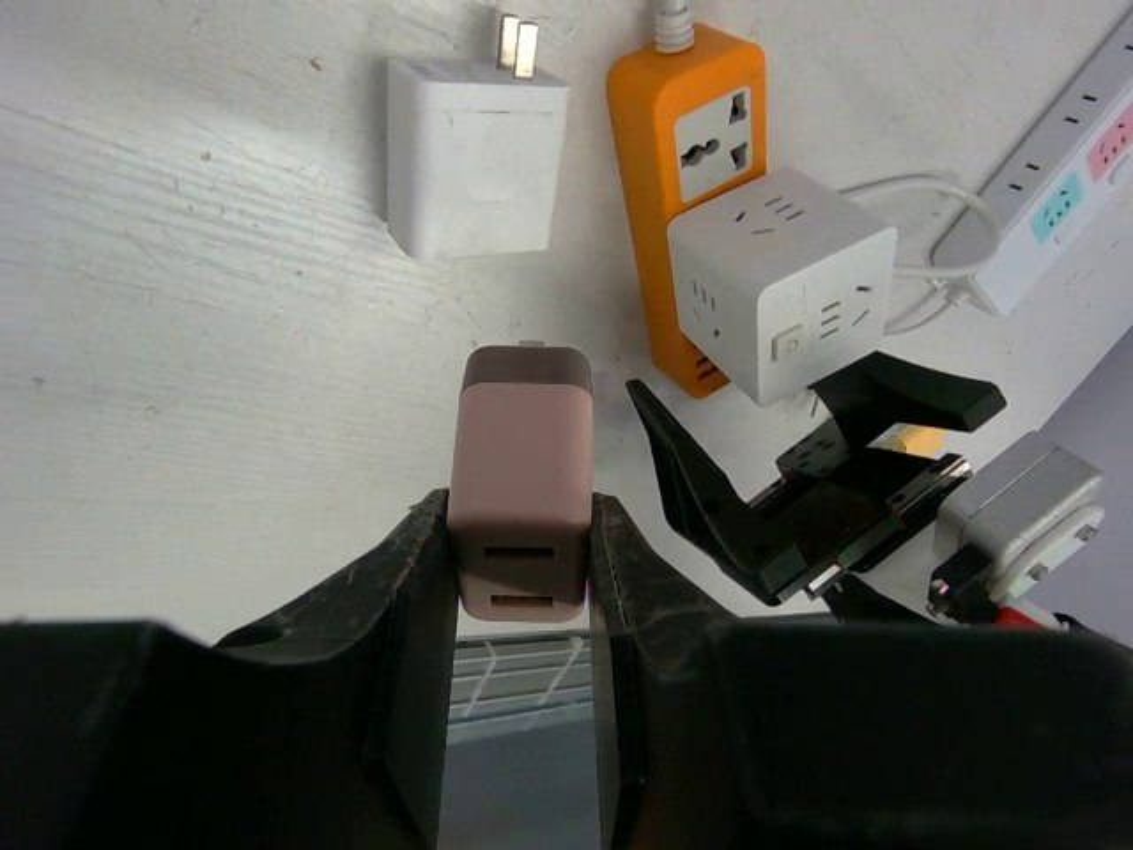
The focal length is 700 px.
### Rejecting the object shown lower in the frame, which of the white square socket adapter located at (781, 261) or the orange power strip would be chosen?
The orange power strip

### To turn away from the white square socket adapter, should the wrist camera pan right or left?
Left

